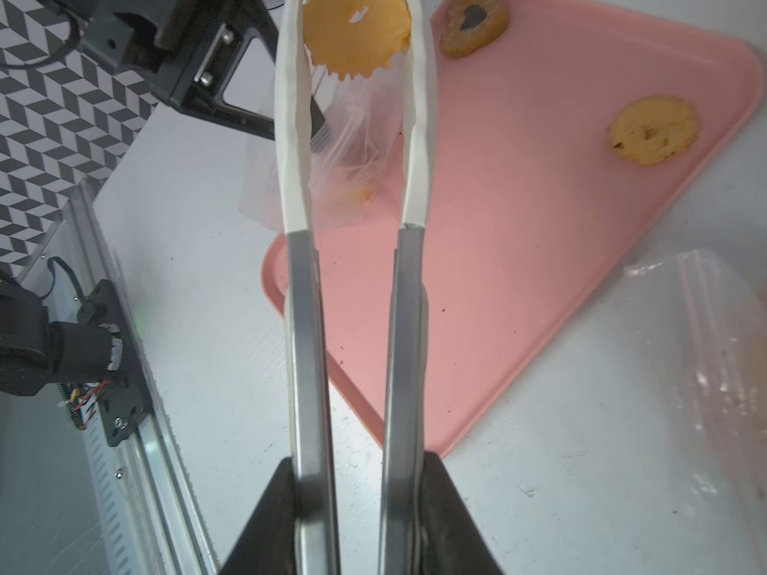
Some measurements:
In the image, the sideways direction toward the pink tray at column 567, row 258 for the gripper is right.
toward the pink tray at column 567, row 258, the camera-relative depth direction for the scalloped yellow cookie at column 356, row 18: farther
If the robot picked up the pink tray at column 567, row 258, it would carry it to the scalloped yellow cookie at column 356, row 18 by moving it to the left in the frame.
